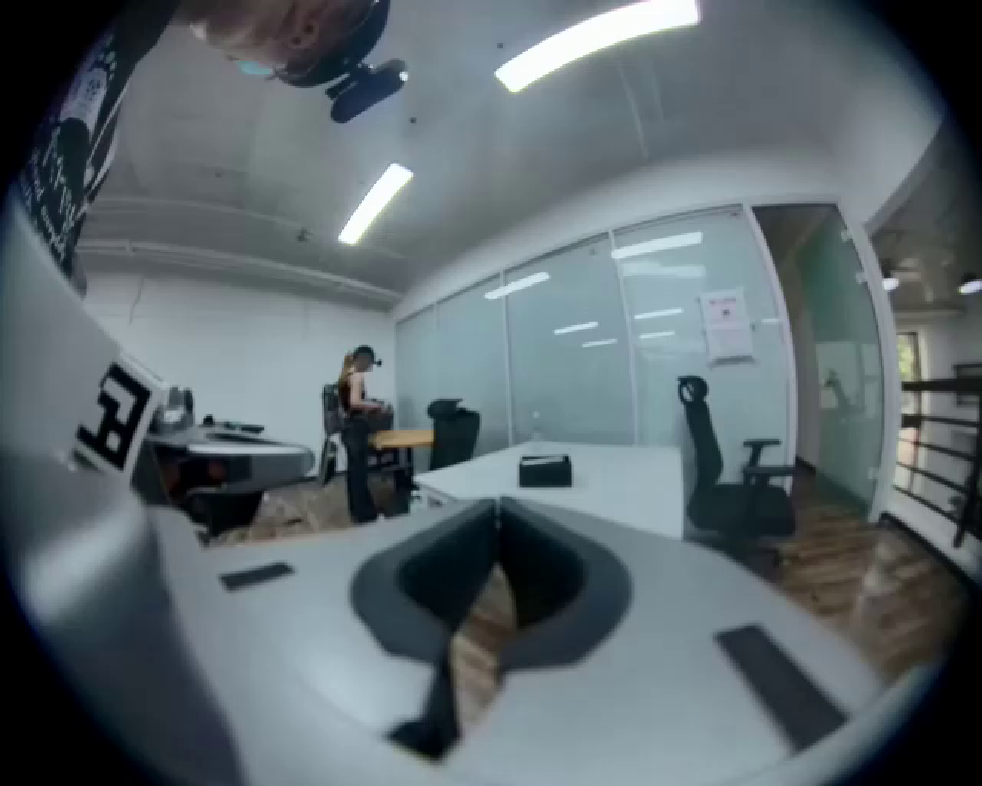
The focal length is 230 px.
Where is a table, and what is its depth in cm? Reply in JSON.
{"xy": [629, 479], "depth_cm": 78.0}
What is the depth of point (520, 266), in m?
2.124
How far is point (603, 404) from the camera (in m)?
1.644
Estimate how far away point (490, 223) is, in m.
2.372
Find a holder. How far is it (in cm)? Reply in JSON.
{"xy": [545, 470], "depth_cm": 81.0}
